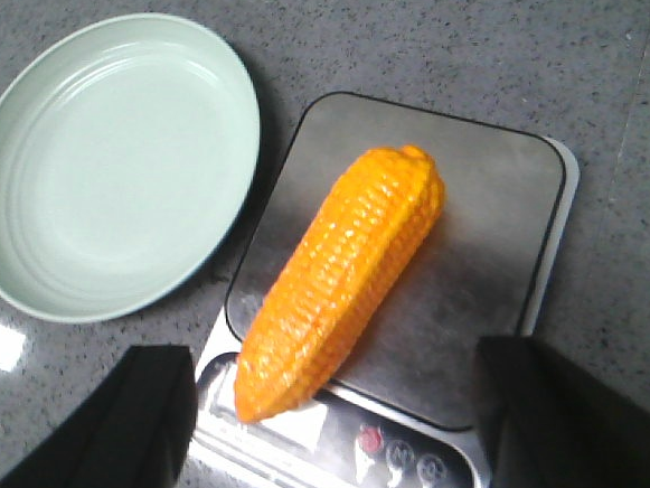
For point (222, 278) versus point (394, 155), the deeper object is point (222, 278).
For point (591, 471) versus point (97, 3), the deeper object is point (97, 3).
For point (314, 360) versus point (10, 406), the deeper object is point (10, 406).
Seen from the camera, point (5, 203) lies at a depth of thirty-seven centimetres.
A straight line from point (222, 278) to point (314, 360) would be eleven centimetres long.
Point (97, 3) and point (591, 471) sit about forty-four centimetres from each other.
